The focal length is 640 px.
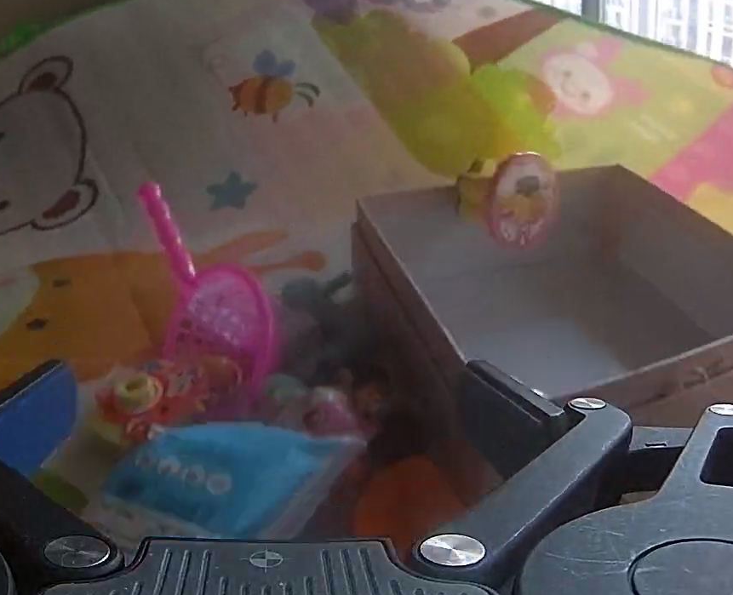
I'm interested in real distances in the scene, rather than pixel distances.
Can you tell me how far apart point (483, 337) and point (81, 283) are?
0.915ft

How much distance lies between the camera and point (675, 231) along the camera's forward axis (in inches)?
14.47

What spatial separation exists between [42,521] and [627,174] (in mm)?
412

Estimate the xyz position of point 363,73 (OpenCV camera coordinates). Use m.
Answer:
(0.001, -0.205, 0.562)

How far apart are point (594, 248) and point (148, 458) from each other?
1.118 ft

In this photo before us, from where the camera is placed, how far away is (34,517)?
0.214 ft

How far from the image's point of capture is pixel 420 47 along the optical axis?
1.865ft

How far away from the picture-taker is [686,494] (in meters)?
0.07

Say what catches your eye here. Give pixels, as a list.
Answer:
- pudding toy [518,200]

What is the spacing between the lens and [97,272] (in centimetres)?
43.7

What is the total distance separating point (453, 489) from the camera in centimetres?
25.2

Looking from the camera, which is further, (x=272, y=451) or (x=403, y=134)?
(x=403, y=134)

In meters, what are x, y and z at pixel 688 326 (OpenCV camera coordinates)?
(0.201, 0.023, 0.359)

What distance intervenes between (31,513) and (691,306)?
0.39m

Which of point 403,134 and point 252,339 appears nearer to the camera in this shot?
point 252,339

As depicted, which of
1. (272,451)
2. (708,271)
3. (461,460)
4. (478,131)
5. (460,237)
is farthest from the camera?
(478,131)

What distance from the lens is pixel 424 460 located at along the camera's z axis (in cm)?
26.6

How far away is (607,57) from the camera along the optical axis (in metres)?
0.57
